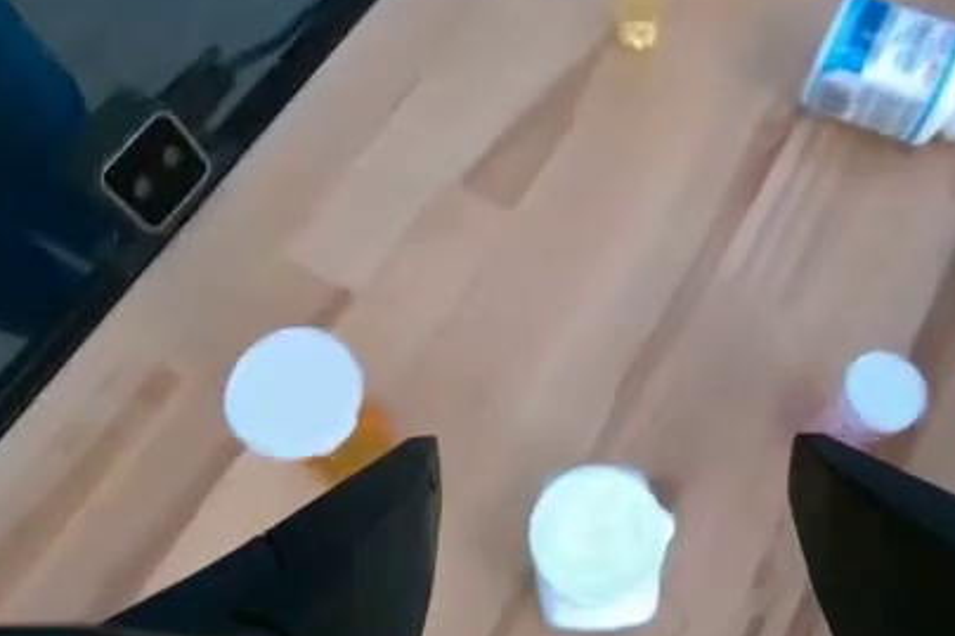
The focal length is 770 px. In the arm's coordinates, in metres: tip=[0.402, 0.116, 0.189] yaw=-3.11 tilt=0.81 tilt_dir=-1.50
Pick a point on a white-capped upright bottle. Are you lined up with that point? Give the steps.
White-capped upright bottle: pixel (601, 544)
Going straight down, the gripper lands at: (607, 575)
Gap right in the image ≈ -0.002 m
Gap up in the image ≈ 0.008 m
Image right, in the arm's axes = (cos(yaw), sin(yaw)) = (cos(-3.11), sin(-3.11)) = (-1.000, -0.032)
Image up, in the arm's axes = (-sin(yaw), cos(yaw)) = (0.032, -1.000)
Move = gap right * image right + gap up * image up = -0.002 * (-1.000, -0.032) + 0.008 * (0.032, -1.000) = (0.002, -0.008) m
Goal = tip + move = (0.402, 0.116) + (0.002, -0.008) = (0.404, 0.108) m
Length of the move = sqrt(0.002^2 + (-0.008)^2) = 0.008 m
Lined up (within 0.02 m)? 0.008 < 0.02, so yes
